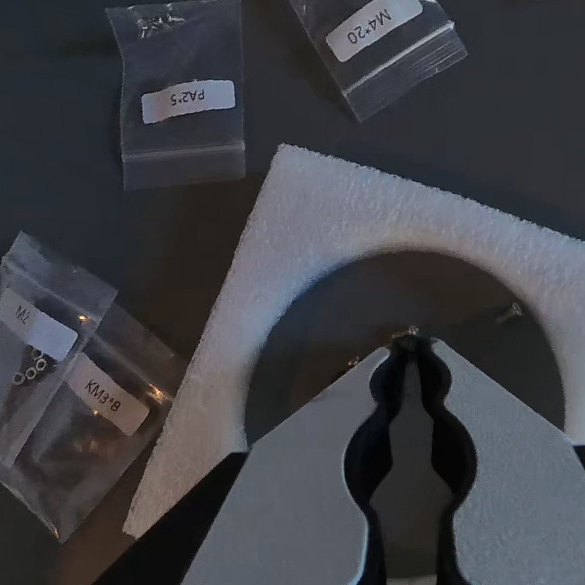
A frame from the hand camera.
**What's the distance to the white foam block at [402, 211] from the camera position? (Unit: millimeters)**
Approx. 151 mm.

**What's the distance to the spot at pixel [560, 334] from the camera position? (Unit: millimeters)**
Approx. 129 mm.

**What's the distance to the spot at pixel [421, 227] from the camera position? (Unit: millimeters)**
Approx. 148 mm.

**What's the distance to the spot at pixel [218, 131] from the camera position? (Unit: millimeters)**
Approx. 189 mm.

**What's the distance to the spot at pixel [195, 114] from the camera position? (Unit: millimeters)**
Approx. 194 mm.

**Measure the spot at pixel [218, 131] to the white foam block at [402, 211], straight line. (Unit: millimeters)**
Approx. 69 mm.

